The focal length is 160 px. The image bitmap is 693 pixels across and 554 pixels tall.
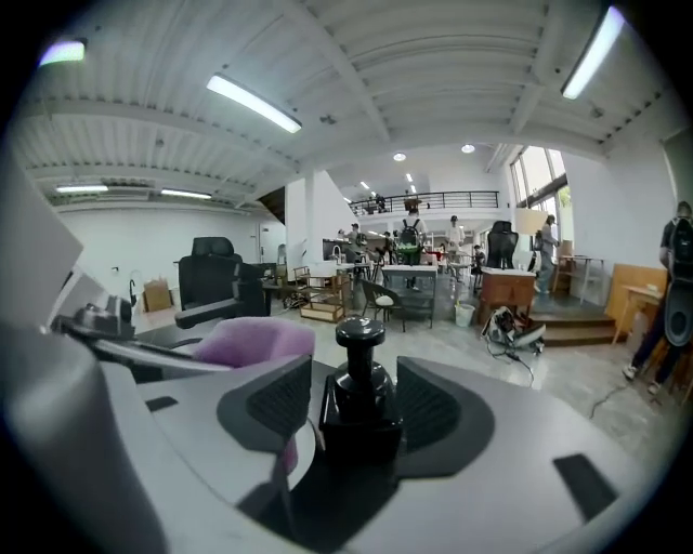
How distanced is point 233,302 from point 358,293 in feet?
9.07

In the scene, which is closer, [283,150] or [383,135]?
[383,135]

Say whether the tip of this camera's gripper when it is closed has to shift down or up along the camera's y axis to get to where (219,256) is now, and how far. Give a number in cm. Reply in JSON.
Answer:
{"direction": "up", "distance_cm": 22.6}

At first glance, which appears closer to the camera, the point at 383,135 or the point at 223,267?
the point at 223,267

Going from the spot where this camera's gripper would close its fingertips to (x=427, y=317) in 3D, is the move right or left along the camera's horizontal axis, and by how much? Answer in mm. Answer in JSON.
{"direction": "right", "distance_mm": 1162}

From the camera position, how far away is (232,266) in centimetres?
122.9

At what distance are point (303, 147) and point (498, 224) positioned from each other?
3.45 metres

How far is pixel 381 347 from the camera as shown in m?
1.63

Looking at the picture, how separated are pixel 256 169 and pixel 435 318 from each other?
4.58 metres

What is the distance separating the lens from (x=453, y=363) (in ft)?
4.13

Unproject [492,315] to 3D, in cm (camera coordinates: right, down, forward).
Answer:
(162.2, 42.8, 150.3)

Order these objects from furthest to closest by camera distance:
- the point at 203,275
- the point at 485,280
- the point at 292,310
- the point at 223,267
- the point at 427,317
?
the point at 292,310
the point at 427,317
the point at 485,280
the point at 223,267
the point at 203,275

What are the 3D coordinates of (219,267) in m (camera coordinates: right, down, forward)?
(-1.061, -0.083, 1.119)

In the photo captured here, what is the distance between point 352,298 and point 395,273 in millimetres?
1034

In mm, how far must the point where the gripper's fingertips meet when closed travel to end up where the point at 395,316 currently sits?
2486

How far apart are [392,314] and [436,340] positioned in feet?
3.03

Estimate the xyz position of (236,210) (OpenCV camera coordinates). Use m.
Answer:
(-3.608, -2.151, 4.372)

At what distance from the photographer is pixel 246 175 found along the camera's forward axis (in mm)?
3146

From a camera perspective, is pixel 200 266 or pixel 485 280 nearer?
pixel 200 266

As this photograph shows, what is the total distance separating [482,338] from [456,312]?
1.693ft

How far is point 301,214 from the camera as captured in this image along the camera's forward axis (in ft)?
12.48

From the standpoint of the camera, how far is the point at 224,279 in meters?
1.13

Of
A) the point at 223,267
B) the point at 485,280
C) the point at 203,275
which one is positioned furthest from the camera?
the point at 485,280

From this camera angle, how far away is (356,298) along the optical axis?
291.4cm

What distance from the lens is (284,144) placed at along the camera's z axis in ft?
7.54

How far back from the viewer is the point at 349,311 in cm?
274.1

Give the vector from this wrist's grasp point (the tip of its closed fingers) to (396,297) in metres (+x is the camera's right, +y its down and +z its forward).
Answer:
(0.517, 0.155, 1.642)
